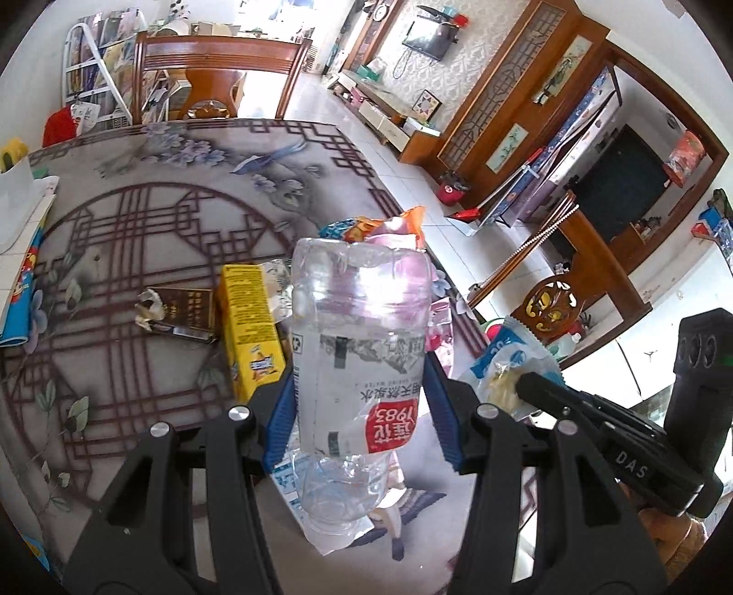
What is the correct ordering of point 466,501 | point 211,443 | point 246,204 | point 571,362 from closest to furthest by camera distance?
point 211,443 < point 466,501 < point 246,204 < point 571,362

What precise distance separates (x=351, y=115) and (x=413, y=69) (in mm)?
953

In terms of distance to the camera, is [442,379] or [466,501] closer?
[442,379]

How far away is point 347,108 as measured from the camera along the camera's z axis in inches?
117.78

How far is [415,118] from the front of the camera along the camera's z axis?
245.0 cm

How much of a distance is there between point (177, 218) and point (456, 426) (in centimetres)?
38.5

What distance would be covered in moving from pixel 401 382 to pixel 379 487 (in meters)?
0.06

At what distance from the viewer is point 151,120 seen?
0.79 metres

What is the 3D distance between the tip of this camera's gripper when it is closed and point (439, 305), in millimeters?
242

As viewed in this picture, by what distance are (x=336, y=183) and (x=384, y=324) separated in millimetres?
437

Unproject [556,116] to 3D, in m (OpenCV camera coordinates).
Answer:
(1.518, -1.352, 1.535)

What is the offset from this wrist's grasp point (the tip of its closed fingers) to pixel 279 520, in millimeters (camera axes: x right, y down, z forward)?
(-73, 166, 42)

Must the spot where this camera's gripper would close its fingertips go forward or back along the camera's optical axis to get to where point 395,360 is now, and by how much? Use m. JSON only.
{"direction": "back", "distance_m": 0.030}

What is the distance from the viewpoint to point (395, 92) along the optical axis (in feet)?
9.26

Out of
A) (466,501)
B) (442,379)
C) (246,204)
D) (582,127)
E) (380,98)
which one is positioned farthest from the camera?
(380,98)

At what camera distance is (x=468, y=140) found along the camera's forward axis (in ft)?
7.22

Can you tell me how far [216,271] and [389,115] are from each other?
2888 millimetres

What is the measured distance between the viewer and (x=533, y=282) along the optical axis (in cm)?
227.0

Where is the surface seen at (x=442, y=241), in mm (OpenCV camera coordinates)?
(558, -328, 1960)

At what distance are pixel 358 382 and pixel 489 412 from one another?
0.05 metres

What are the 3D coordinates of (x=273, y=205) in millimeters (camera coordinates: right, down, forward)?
(-134, -120, 389)

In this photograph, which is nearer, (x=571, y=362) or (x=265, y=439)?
(x=265, y=439)

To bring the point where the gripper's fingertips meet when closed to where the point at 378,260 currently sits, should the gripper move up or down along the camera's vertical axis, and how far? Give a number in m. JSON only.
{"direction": "up", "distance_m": 0.045}

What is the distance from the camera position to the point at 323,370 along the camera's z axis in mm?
97

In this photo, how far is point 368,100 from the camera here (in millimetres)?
2704

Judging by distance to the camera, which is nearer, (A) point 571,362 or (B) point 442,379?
(B) point 442,379

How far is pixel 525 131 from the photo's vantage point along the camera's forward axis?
177.4 centimetres
